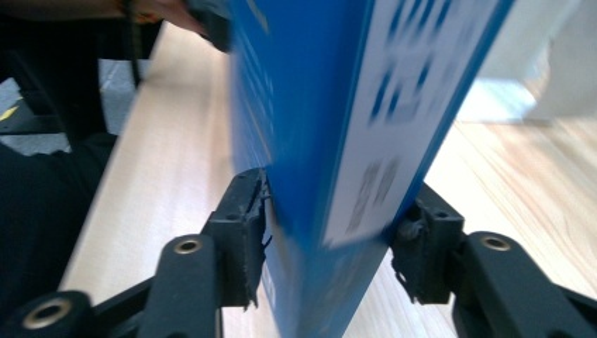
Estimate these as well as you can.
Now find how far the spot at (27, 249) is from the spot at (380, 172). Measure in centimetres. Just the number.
26.9
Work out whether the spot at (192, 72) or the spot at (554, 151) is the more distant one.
spot at (192, 72)
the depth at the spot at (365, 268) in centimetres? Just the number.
9.4
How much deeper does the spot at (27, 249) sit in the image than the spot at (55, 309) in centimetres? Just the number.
16.7
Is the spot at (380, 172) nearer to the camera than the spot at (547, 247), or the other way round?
spot at (380, 172)
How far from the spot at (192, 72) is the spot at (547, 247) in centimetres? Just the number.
37.8
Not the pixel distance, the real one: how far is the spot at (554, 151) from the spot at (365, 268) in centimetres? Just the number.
30.0
